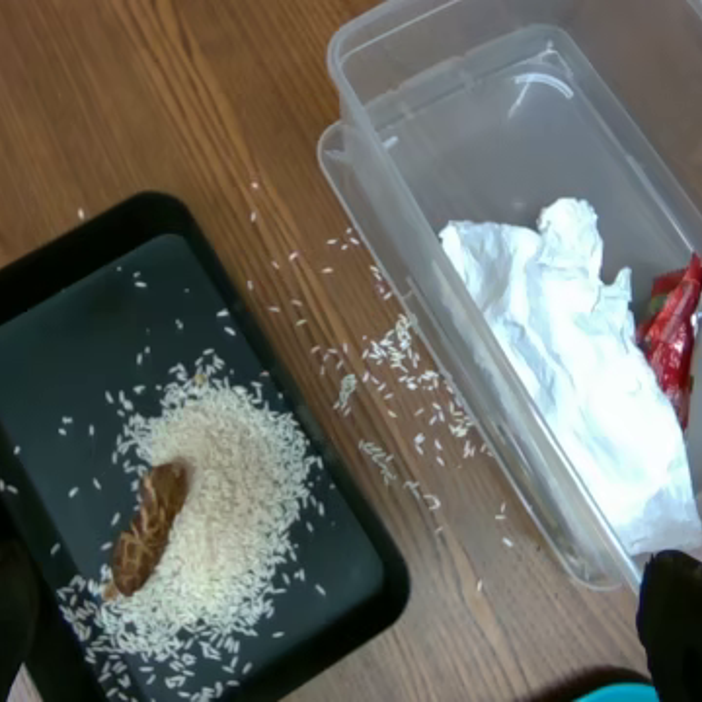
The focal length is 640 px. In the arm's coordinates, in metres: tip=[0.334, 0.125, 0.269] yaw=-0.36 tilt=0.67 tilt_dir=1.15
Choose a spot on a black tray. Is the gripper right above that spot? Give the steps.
Black tray: pixel (59, 334)
Spot straight below the gripper: (314, 510)
Error right in the picture ~ -0.155 m
Error up in the picture ~ 0.101 m
Picture right, in the arm's axes = (cos(yaw), sin(yaw)) = (cos(-0.36), sin(-0.36)) = (0.936, -0.352)
Picture up, in the arm's axes = (-sin(yaw), cos(yaw)) = (0.352, 0.936)
Move = error right * picture right + error up * picture up = -0.155 * (0.936, -0.352) + 0.101 * (0.352, 0.936) = (-0.110, 0.149) m
Target = tip + move = (0.334, 0.125) + (-0.110, 0.149) = (0.224, 0.274) m
Length of the move = sqrt((-0.110)**2 + 0.149**2) = 0.185 m
Lined up (within 0.02 m)? 0.185 >= 0.02, so no
